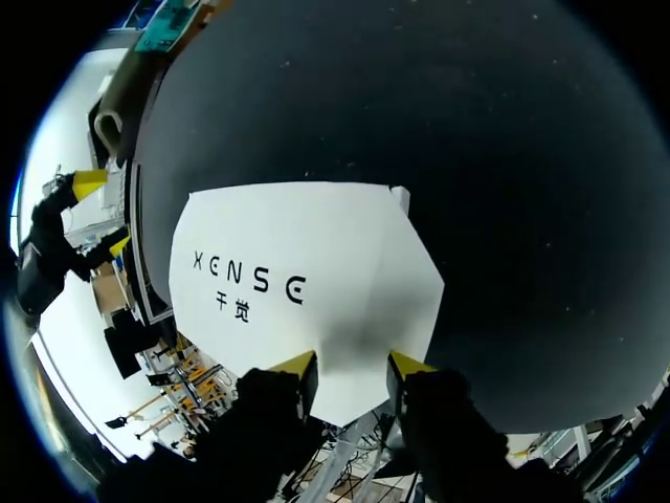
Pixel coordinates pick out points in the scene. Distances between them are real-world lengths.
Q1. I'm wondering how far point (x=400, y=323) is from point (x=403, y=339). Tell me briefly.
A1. distance from point (x=403, y=339) to point (x=400, y=323) is roughly 1.0cm

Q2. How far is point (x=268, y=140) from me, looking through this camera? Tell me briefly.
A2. The depth of point (x=268, y=140) is 16.6cm.

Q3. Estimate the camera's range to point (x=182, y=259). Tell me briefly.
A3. The camera sees point (x=182, y=259) at a depth of 17.3cm.

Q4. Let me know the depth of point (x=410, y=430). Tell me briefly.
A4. The z-distance from the camera to point (x=410, y=430) is 6.2cm.

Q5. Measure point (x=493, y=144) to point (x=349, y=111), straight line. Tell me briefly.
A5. Going straight from point (x=493, y=144) to point (x=349, y=111) covers 10.4cm.

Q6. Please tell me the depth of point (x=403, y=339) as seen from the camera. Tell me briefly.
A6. Along the camera's viewing axis, point (x=403, y=339) is 11.6cm out.

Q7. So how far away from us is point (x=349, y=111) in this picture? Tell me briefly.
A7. Point (x=349, y=111) lies at roughly 13.2cm from the camera.

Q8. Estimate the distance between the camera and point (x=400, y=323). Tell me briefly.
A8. The z-distance from the camera to point (x=400, y=323) is 11.5cm.

